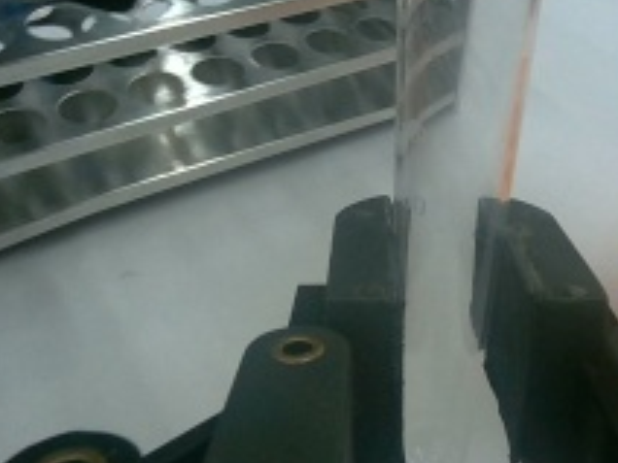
- How far away does the surface at (33, 181) sit from the point where this was shot, in cm? Leave out the unit.
= 22.7
- Distance of the surface at (88, 292) from the lens, in cm? Leave out the unit.
= 22.3
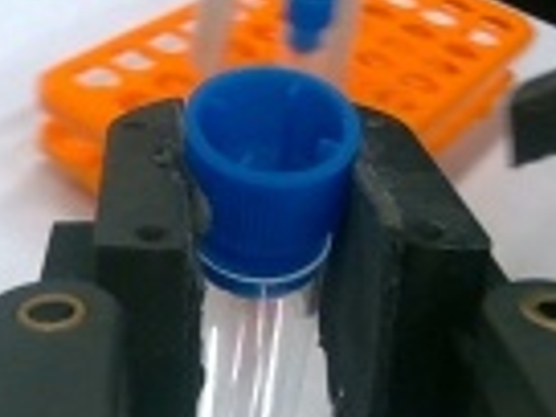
- How far away does the surface at (149, 120) sit from the point where this was shot, in cm? Leave out the unit.
= 11.2
- Distance of the surface at (173, 390) from the lens, in cm? Leave out the unit.
= 8.6
